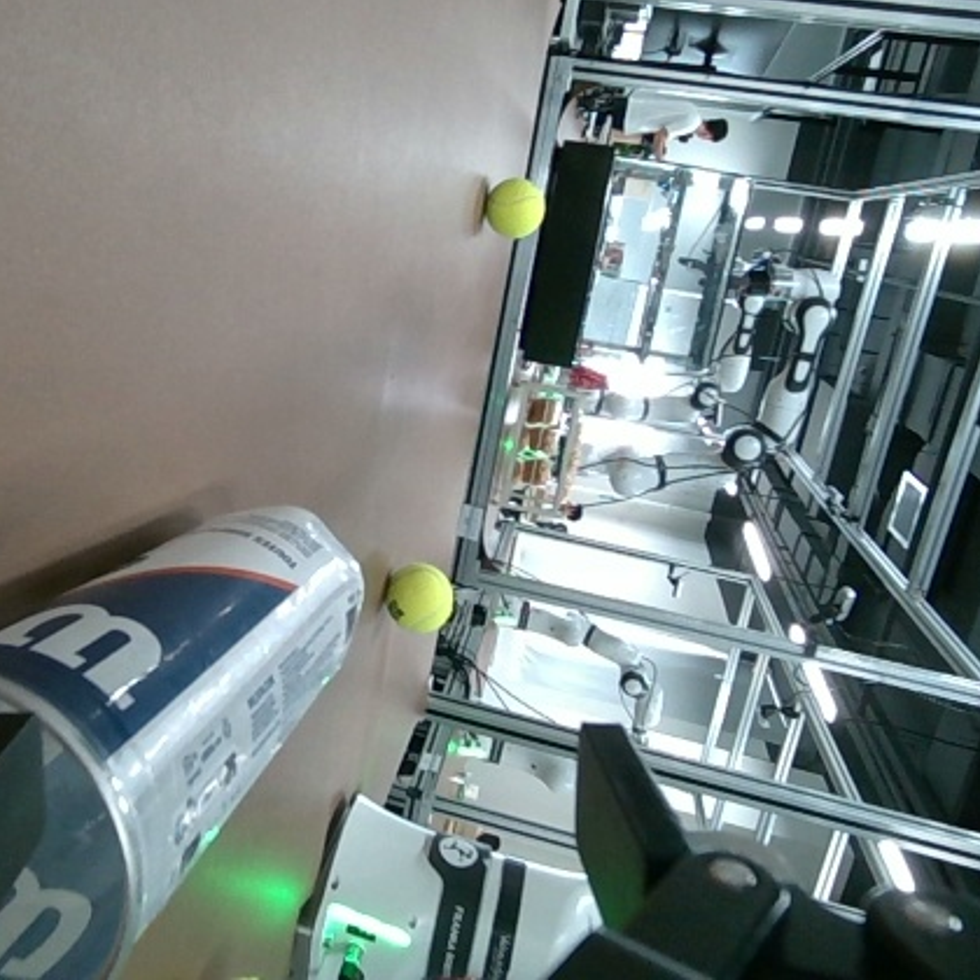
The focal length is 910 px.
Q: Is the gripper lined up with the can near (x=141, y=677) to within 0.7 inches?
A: No.
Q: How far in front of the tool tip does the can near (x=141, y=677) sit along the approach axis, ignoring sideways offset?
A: 1.4 inches.
